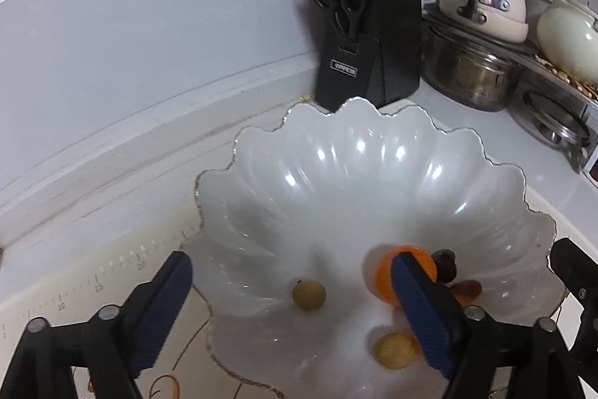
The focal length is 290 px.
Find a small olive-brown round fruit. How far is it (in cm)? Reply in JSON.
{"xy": [309, 295], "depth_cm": 18.7}
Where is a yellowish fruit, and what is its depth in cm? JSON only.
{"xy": [395, 349], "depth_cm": 14.8}
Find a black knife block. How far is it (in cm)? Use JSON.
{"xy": [365, 47], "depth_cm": 30.8}
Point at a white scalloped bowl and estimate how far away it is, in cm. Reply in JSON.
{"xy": [341, 164], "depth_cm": 27.5}
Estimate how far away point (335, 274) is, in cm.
21.5
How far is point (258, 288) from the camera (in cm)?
19.4
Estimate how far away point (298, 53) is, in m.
0.39
